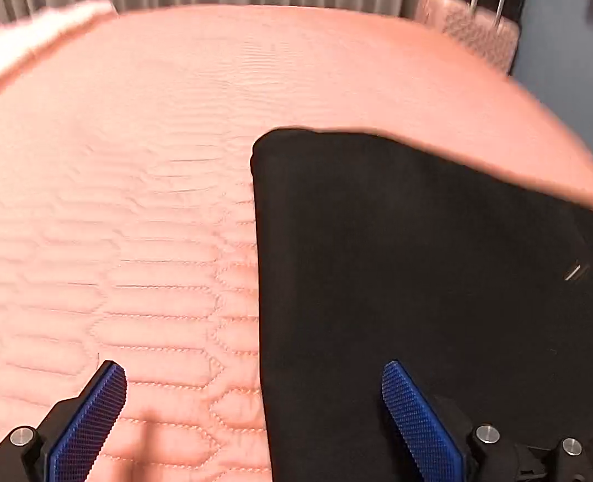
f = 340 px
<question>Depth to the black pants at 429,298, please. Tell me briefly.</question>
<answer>Depth: 5.8 inches.</answer>
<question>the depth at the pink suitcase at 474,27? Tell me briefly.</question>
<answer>About 41.3 inches from the camera.</answer>
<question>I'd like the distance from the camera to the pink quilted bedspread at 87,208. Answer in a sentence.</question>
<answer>That's 6.2 inches.</answer>
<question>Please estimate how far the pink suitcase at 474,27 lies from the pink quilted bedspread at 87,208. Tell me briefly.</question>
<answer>About 58.9 inches.</answer>
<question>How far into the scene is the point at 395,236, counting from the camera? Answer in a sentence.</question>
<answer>That's 6.7 inches.</answer>
